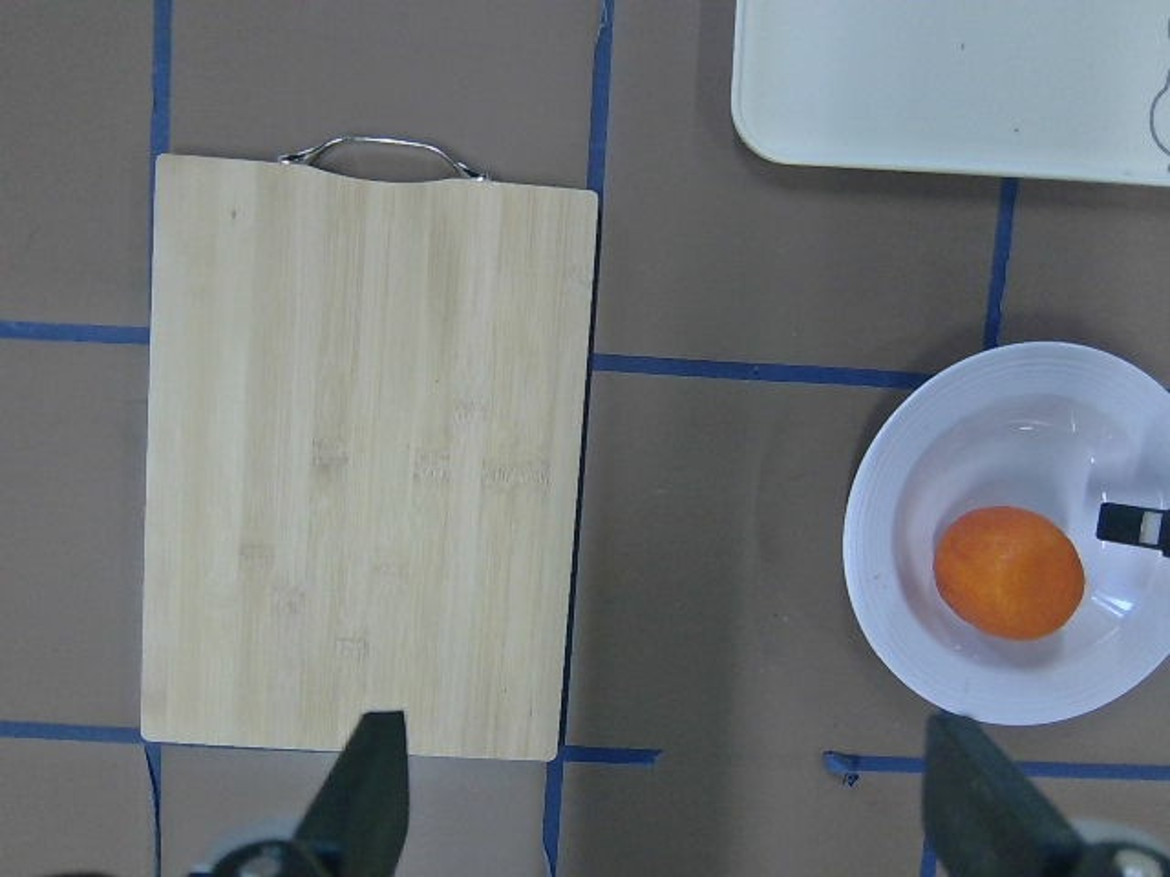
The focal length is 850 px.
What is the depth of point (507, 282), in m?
0.481
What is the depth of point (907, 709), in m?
0.528
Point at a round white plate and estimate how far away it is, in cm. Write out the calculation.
Position in the image: (1050, 428)
Endpoints: (1006, 346), (1006, 722)
Span in the image = 722 − 346 = 376 px
Actual span ≈ 22.1 cm
Distance from the camera = focal length × actual span ÷ span in the image = 850 × 22.1 ÷ 376 = 50.0 cm
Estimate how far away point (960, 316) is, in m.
0.502
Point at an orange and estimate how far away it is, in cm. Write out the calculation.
Position in the image: (1010, 574)
Endpoints: (1009, 507), (1009, 638)
Span in the image = 638 − 507 = 131 px
Actual span ≈ 7.3 cm
Distance from the camera = focal length × actual span ÷ span in the image = 850 × 7.3 ÷ 131 = 47.4 cm
